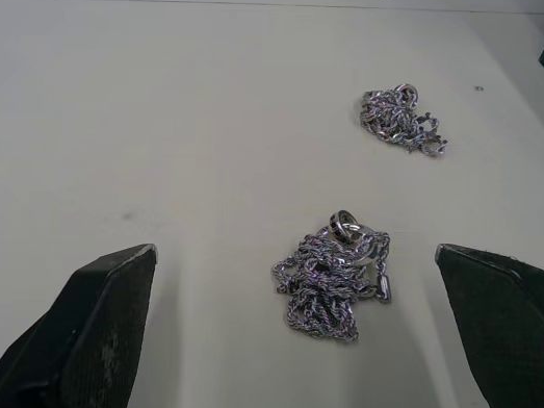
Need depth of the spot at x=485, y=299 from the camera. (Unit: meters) Approx. 0.081 meters
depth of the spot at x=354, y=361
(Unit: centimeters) Approx. 10.4 centimeters
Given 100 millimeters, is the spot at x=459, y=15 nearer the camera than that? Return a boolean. False
